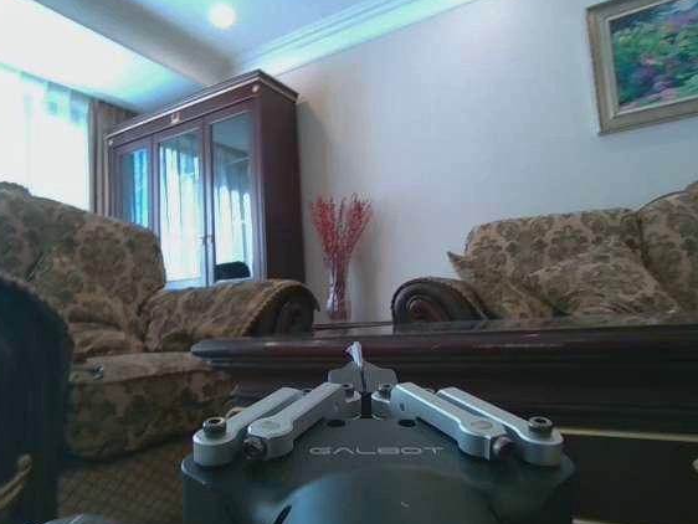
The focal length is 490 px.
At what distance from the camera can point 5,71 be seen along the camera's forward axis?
3.371 meters

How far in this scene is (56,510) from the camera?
0.907 meters

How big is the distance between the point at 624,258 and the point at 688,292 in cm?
26.3

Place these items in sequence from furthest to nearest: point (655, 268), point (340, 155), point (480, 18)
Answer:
point (340, 155), point (480, 18), point (655, 268)

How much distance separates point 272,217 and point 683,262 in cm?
212.6

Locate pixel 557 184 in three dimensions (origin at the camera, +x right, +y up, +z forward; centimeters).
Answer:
(107.6, 40.2, 254.2)

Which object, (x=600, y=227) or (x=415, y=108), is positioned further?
(x=415, y=108)

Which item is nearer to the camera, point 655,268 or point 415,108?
point 655,268

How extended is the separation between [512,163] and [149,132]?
2.559m

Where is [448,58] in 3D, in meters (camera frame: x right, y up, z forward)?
(0.589, 1.200, 2.887)

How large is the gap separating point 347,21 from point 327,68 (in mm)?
328

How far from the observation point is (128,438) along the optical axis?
3.351ft

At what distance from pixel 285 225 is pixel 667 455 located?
279.7cm

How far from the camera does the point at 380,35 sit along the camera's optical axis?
313.6cm

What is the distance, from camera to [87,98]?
3830 mm

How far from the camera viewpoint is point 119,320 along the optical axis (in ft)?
5.225

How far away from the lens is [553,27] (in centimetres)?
260.9

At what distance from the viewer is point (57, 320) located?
3.004ft

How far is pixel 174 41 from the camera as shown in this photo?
339.9 cm

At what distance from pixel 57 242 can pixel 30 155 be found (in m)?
2.415

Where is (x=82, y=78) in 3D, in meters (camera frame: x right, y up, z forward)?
(-1.945, 1.339, 3.482)

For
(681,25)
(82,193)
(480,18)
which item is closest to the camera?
(681,25)

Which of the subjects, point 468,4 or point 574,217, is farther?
point 468,4
